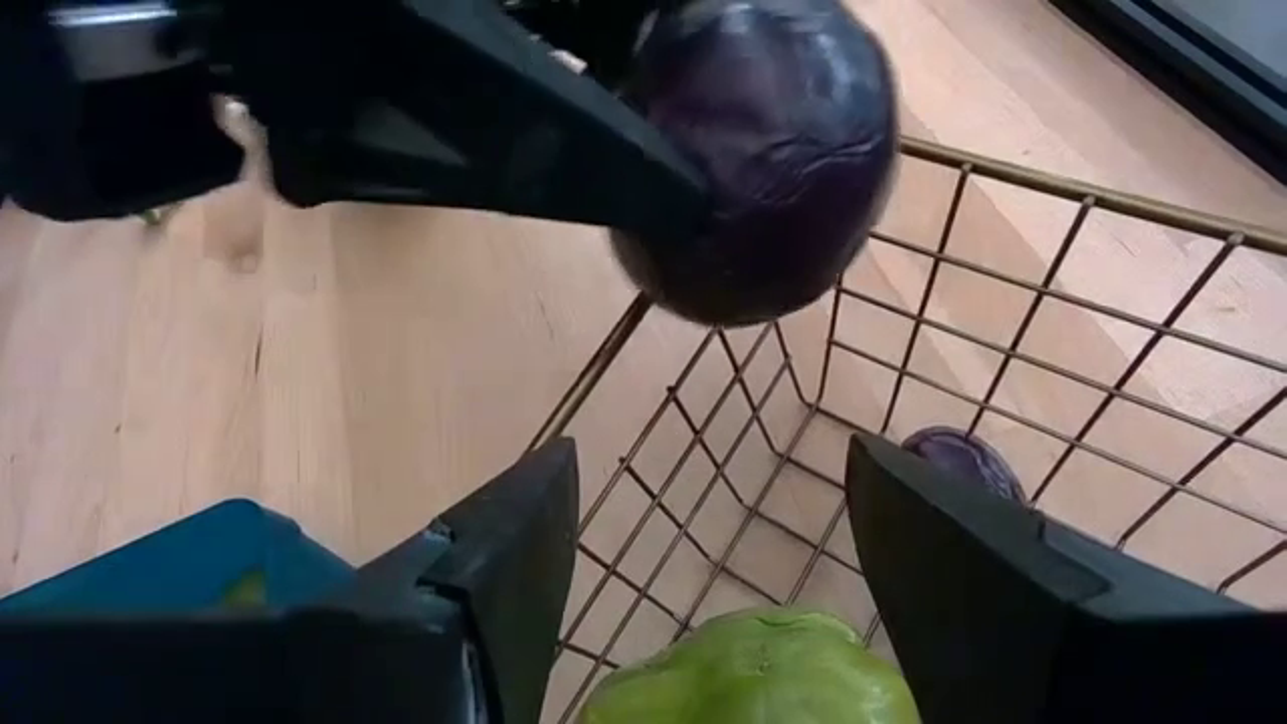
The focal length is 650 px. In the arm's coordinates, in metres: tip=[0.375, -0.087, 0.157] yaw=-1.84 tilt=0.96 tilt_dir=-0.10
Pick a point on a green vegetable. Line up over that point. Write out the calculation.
Green vegetable: at (755, 674)
Where the gripper would land: (760, 608)
Error right in the image ~ -0.002 m
Error up in the image ~ -0.018 m
Image right, in the arm's axes = (cos(yaw), sin(yaw)) = (cos(-1.84), sin(-1.84)) = (-0.266, -0.964)
Image up, in the arm's axes = (-sin(yaw), cos(yaw)) = (0.964, -0.266)
Move = error right * image right + error up * image up = -0.002 * (-0.266, -0.964) + (-0.018) * (0.964, -0.266) = (-0.017, 0.007) m
New position = tip + move = (0.375, -0.087) + (-0.017, 0.007) = (0.358, -0.080) m
Distance to move = sqrt((-0.017)**2 + 0.007**2) = 0.018 m
Lined up before the move (within 0.02 m)? 0.018 < 0.02, so yes
